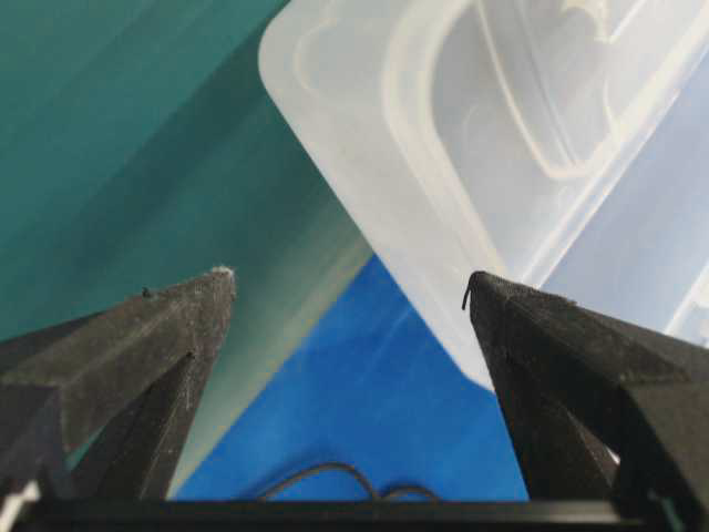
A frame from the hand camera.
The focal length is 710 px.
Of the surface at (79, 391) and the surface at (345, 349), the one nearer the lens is the surface at (79, 391).
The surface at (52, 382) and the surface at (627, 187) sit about 32.1cm from each other.
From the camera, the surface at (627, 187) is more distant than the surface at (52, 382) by 25.9cm.
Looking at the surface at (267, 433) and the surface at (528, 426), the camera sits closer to the surface at (528, 426).
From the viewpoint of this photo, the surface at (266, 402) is 35.0cm away.
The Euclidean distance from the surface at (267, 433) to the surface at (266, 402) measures 1.5cm.
